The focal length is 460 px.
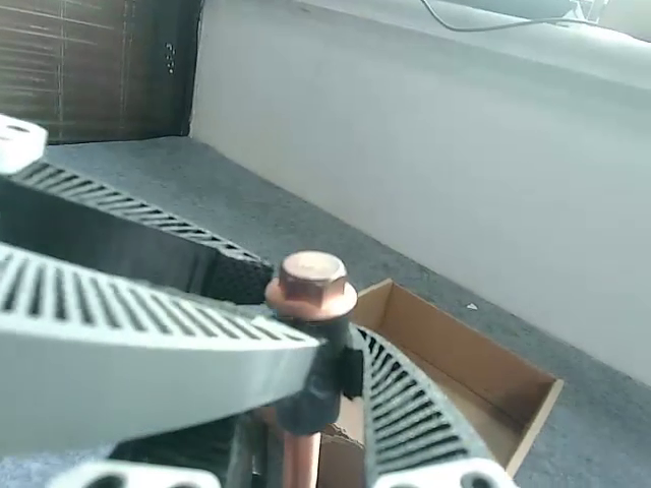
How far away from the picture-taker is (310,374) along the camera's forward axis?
109mm

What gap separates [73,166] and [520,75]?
53.3 cm

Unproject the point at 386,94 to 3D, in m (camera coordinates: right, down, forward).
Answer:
(0.055, -0.171, 0.522)

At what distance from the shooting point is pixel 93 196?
116 mm

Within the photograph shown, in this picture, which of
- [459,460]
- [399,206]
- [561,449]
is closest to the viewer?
[459,460]

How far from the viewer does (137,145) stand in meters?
0.707

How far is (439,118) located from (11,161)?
443 mm

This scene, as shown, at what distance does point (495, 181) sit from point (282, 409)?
0.405 m

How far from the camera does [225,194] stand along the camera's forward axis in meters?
0.614

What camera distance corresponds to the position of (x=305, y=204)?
25.18 inches

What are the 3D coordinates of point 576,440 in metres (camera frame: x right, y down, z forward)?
(0.177, 0.145, 0.341)

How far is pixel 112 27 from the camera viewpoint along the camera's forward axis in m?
0.629

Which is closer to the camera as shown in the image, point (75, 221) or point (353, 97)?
point (75, 221)

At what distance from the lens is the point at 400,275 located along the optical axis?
51.5 centimetres

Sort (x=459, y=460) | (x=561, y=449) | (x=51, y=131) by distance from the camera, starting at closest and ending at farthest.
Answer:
(x=459, y=460) → (x=561, y=449) → (x=51, y=131)

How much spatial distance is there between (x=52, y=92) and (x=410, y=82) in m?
0.477

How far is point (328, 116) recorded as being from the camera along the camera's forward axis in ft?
1.903

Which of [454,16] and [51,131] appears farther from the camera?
[51,131]

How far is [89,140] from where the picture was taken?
67.8 centimetres

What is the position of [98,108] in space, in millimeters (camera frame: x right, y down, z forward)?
(-346, -197, 666)

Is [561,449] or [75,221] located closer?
[75,221]

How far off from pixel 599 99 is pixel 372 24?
0.819 feet

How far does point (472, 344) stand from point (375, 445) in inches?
11.37
